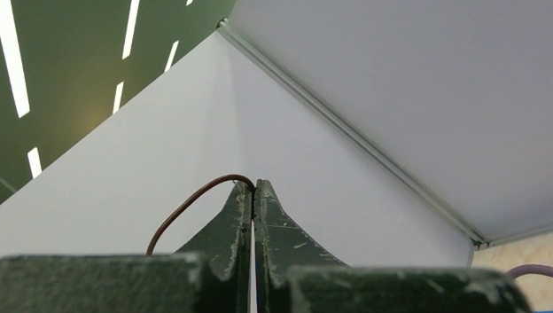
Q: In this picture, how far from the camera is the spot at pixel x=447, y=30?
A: I'd estimate 78.8 cm.
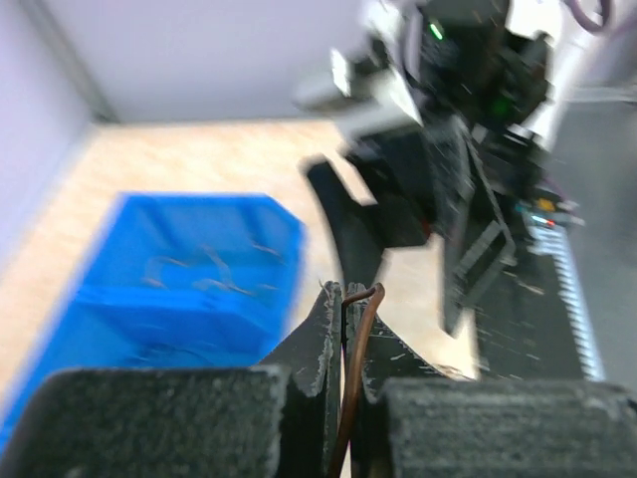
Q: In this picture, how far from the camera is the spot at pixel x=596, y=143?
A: I'd estimate 66.0 cm.
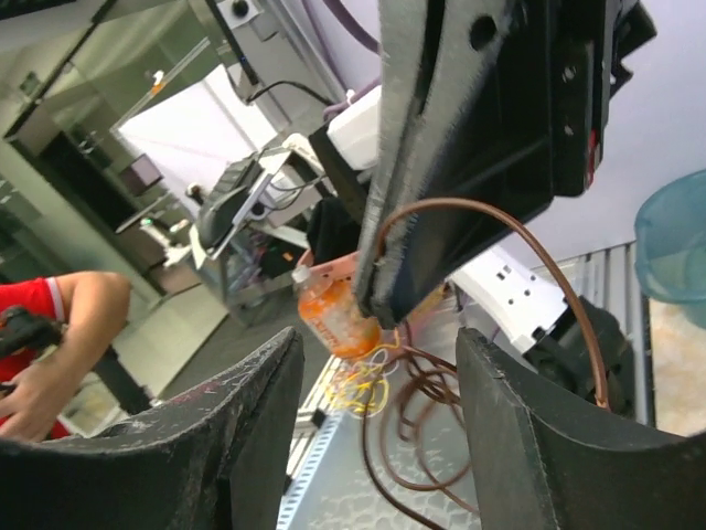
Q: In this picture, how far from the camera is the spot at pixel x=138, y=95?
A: I'd estimate 421.1 cm.
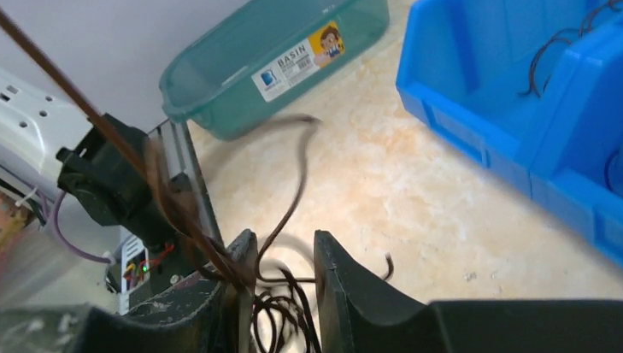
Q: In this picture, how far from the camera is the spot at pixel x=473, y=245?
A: I'd estimate 26.9 cm.
